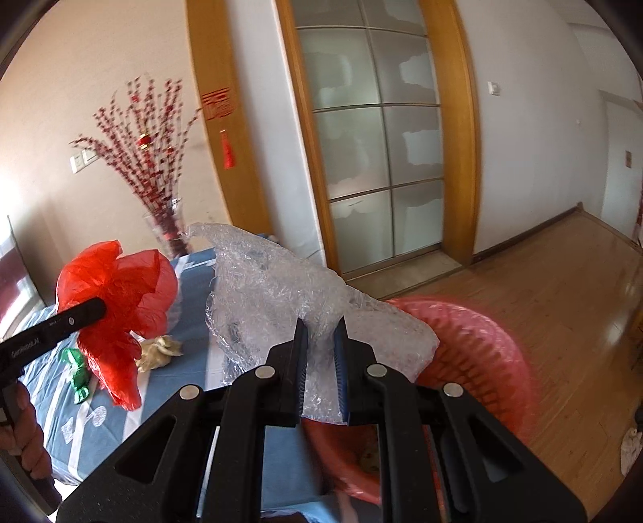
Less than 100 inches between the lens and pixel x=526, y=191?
Yes

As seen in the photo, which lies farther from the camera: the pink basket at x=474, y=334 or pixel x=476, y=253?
Pixel x=476, y=253

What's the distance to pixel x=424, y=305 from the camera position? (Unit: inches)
13.0 inches

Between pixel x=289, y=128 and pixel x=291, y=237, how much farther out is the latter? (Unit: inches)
8.9 inches

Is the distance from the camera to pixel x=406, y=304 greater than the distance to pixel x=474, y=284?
No

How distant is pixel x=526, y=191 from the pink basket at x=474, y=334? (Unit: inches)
74.3 inches

